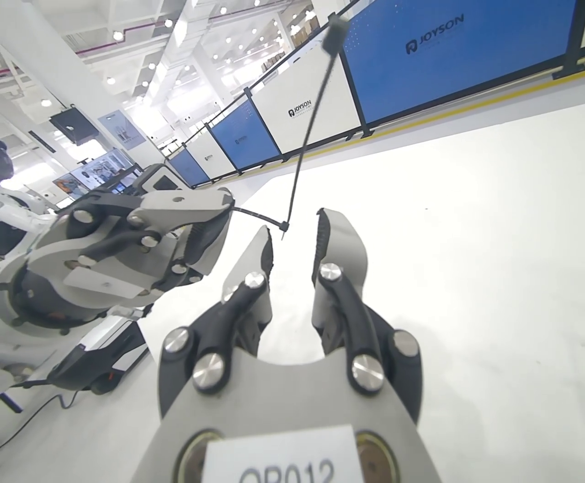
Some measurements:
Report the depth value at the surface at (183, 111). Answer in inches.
Around 185 inches.
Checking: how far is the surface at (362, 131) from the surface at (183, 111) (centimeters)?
Around 460 centimeters.
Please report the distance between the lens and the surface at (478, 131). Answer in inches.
Around 14 inches.
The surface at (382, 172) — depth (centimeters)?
Around 41 centimeters.
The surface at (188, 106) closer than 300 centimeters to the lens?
No.
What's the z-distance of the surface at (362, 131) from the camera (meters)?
Around 2.12 meters.
